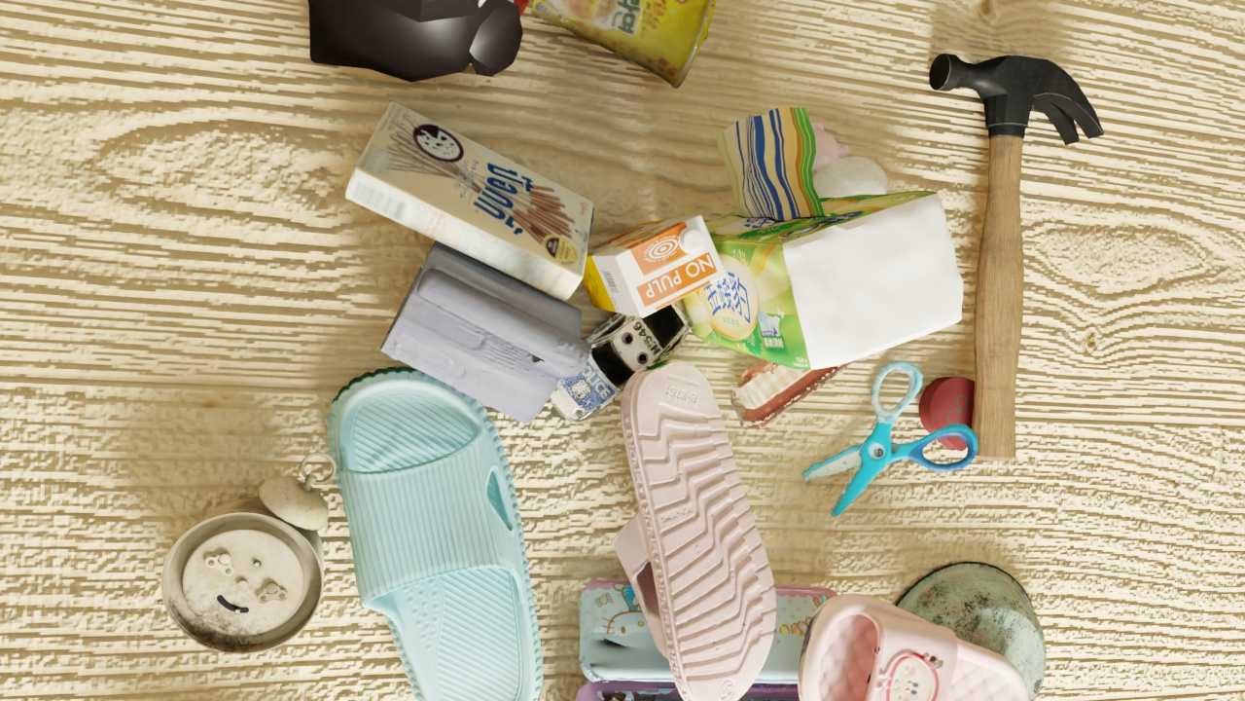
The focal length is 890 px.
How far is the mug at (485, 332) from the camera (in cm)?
55.3
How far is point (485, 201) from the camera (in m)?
0.554
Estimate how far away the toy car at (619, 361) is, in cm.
62.0
